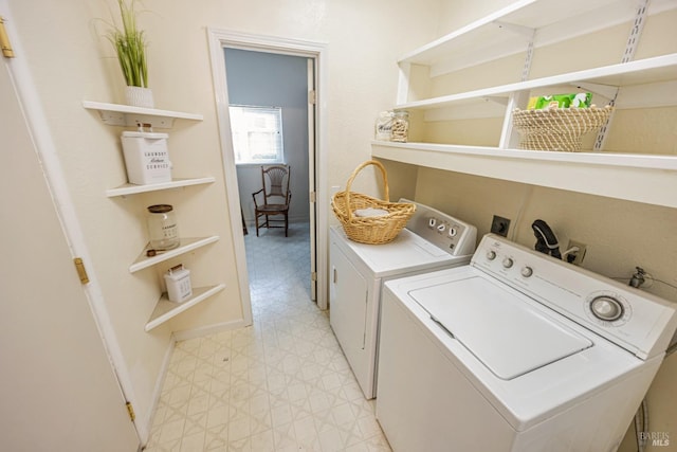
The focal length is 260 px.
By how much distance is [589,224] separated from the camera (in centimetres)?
111

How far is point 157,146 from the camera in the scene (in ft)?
4.50

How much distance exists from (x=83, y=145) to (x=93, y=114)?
0.61 feet

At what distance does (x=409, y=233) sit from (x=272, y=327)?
1345 mm

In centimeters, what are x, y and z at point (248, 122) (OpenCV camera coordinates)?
(-145, -166, 419)

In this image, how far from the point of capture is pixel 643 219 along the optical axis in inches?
37.7

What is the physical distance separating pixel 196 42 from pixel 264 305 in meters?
2.02

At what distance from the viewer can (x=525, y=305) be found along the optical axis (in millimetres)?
1046

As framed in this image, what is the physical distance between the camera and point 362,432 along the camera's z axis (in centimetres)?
140

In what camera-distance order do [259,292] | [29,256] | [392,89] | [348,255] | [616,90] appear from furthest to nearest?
[259,292]
[392,89]
[348,255]
[616,90]
[29,256]

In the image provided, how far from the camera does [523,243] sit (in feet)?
4.57

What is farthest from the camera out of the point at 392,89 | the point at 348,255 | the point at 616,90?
the point at 392,89

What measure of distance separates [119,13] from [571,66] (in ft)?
7.15

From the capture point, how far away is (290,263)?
322 centimetres

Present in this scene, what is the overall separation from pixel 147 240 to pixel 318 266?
124 centimetres

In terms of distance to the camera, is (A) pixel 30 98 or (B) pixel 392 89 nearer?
(A) pixel 30 98

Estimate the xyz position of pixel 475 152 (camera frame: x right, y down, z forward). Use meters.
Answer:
(0.59, -0.31, 1.12)

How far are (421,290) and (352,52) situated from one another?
1.62 metres

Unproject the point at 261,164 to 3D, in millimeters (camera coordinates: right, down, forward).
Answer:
(-1270, -1016, 4340)

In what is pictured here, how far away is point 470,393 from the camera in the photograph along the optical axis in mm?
760

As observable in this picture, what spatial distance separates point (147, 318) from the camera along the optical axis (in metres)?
1.52

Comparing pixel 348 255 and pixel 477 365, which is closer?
pixel 477 365

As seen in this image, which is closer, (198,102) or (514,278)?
(514,278)
